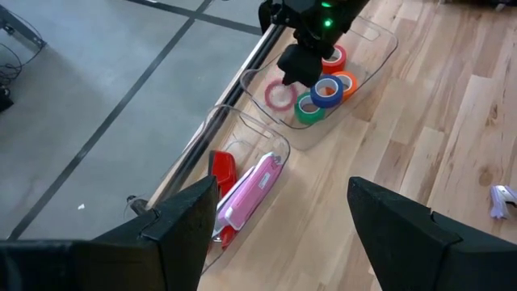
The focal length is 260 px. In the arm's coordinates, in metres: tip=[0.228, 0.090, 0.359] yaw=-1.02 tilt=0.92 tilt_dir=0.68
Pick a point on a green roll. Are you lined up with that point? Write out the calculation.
Green roll: pixel (308, 117)
Going straight down, the gripper lands at: (305, 278)
Offset right in the image ≈ 0.031 m
Offset up in the image ≈ 0.276 m
Image right, in the arm's axes = (cos(yaw), sin(yaw)) = (cos(-1.02), sin(-1.02)) = (0.523, -0.852)
Image up, in the arm's axes = (-sin(yaw), cos(yaw)) = (0.852, 0.523)
Move = offset right · image right + offset up · image up = 0.031 · (0.523, -0.852) + 0.276 · (0.852, 0.523) = (0.251, 0.118) m
Goal = tip + move = (0.228, 0.090) + (0.251, 0.118) = (0.479, 0.208) m
Distance to move = √(0.251² + 0.118²) = 0.277 m
Lined up (within 0.02 m)? 0.277 ≥ 0.02, so no
